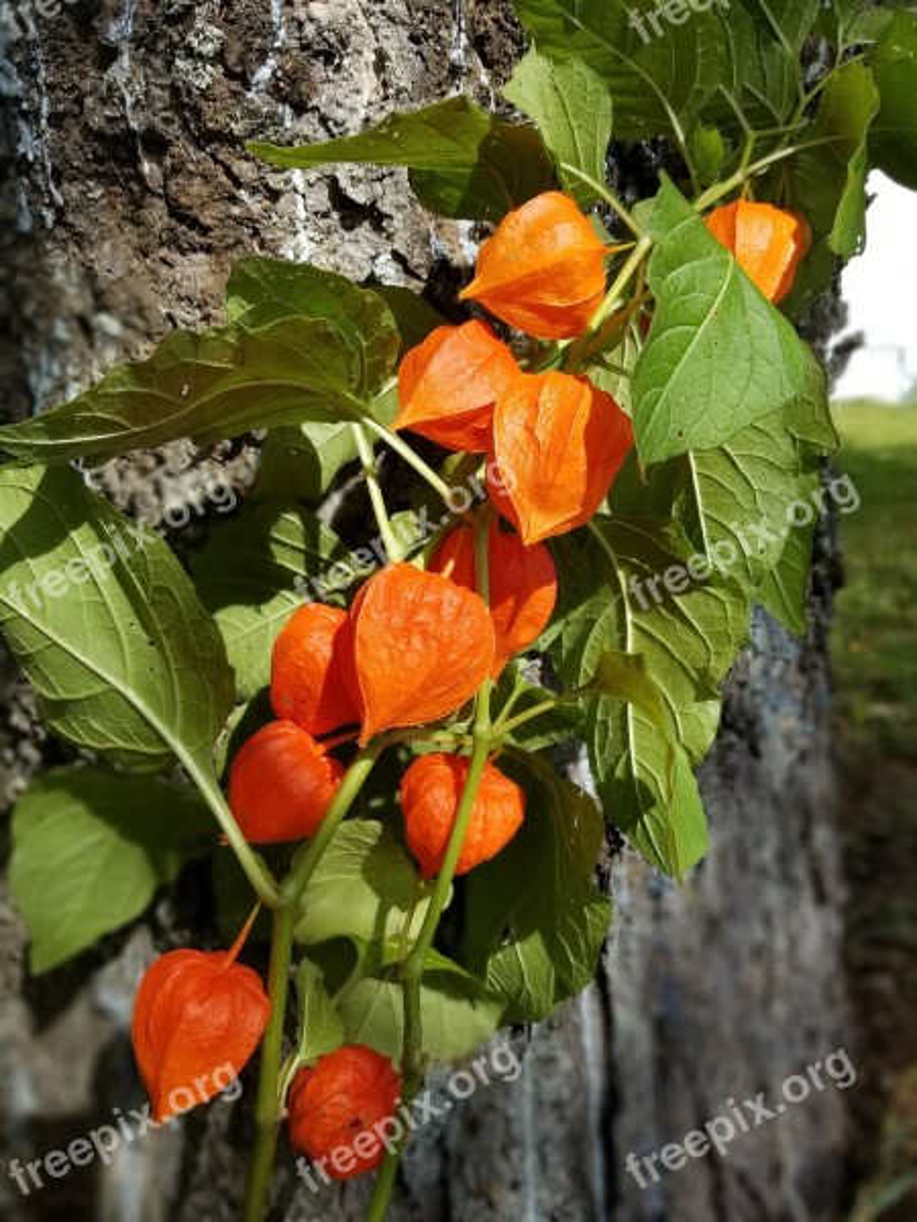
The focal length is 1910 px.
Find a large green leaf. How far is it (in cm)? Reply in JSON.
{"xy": [677, 658], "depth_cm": 60.5}
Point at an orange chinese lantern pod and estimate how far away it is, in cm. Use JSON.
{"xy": [196, 1027], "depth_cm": 54.4}
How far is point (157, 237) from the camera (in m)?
0.68
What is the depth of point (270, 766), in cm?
56.9
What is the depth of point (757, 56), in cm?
60.0
